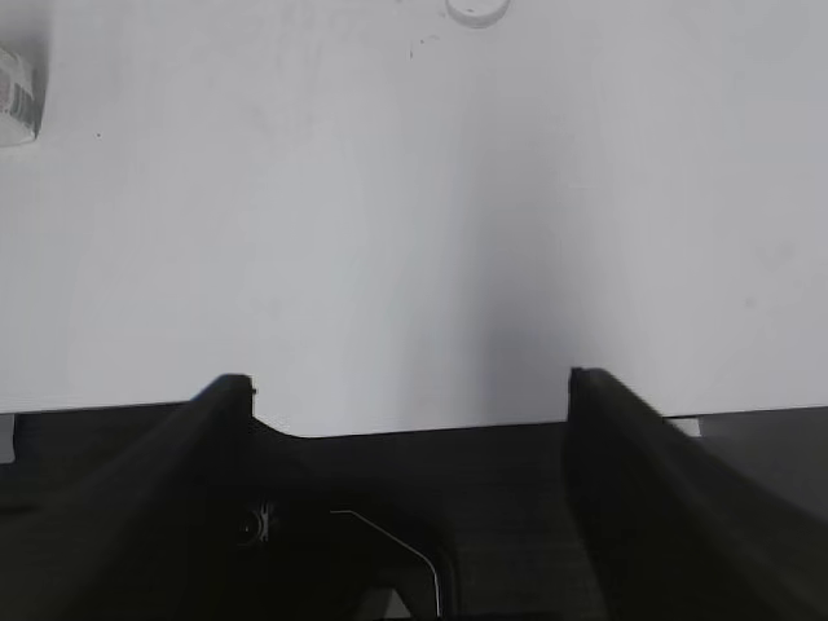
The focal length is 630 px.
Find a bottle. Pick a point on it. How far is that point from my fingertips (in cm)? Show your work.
Where the fingertips would meet: at (410, 420), depth ≈ 12.1 cm
Bottle: at (16, 97), depth ≈ 37.7 cm
Forward = object depth - fingertip depth = 37.7 - 12.1 = 25.6 cm
Right of the fingertips ≈ -23.5 cm
Down from the fingertips ≈ -13.7 cm
Distance = √(forward² + right² + down²) = √(25.6² + (-23.5)² + (-13.7)²) = 37.4 cm
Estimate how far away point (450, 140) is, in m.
0.38
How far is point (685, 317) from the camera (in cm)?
34.7
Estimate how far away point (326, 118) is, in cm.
38.9
